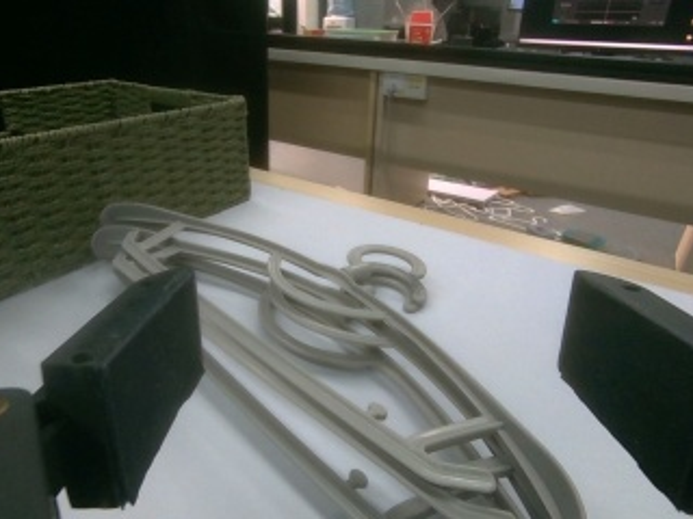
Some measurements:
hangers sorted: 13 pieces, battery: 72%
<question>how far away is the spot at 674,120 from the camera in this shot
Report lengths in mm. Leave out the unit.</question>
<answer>1394</answer>
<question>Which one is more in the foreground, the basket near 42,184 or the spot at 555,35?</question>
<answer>basket near 42,184</answer>
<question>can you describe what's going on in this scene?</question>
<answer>a pair of black gripper fingers reaches over a white surface where some grey plastic hangers lie in a pile. a green woven basket sits on the left, and a counter with a screen and some other items is in the background.</answer>
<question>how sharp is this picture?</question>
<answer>it's a bit soft and grainy, without much fine detail.</answer>
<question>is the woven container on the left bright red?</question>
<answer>no, it's a dull green.</answer>
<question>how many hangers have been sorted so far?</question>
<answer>13 pieces</answer>
